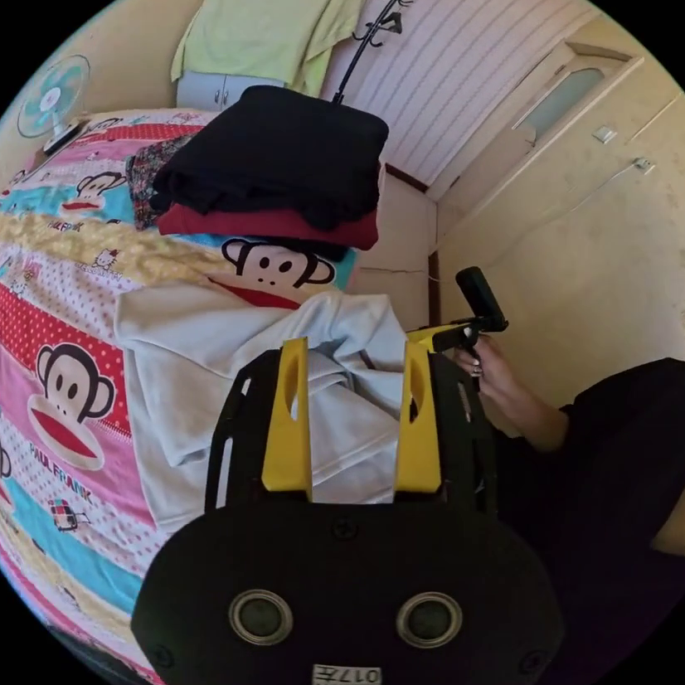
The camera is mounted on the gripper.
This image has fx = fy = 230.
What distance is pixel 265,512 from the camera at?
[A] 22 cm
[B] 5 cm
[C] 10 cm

B

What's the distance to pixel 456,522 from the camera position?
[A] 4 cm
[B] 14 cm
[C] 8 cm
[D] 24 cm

A

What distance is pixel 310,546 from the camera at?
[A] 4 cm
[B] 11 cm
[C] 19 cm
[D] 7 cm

A

